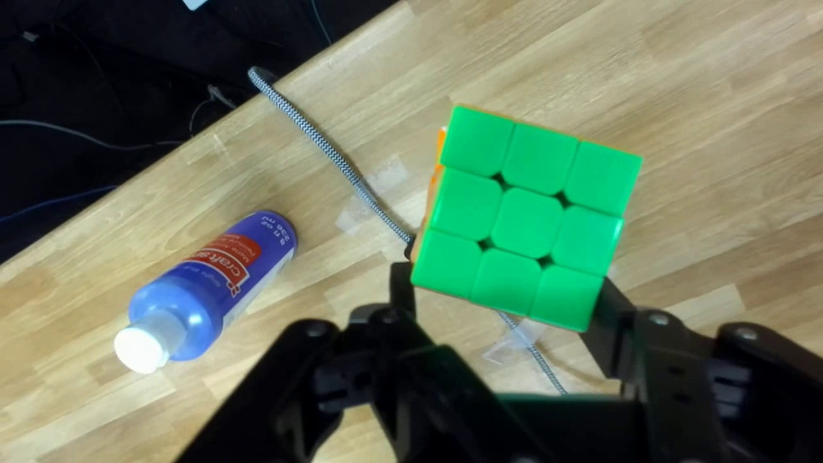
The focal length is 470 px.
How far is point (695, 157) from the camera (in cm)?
32.6
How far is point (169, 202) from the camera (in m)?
0.392
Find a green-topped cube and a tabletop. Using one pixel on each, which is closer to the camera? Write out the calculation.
Green-topped cube: pixel (527, 221), depth ≈ 14.2 cm
Tabletop: pixel (708, 161), depth ≈ 32.5 cm
Compare the depths: 14.2 < 32.5
Answer: green-topped cube
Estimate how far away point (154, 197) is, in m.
0.392
